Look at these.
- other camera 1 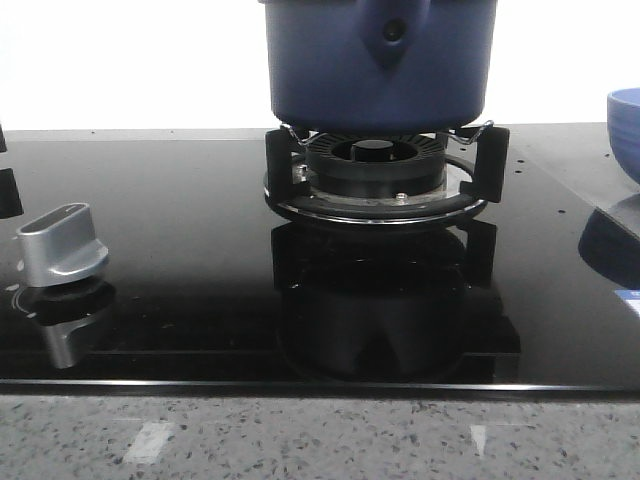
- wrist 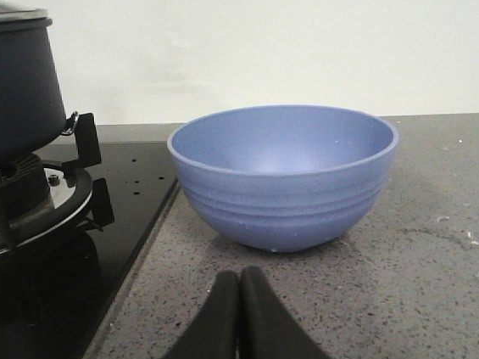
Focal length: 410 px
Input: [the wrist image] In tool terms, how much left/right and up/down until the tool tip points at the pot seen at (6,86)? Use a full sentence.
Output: To point right at the pot seen at (6,86), I need to shift 14.8 cm to the left and 3.7 cm up.
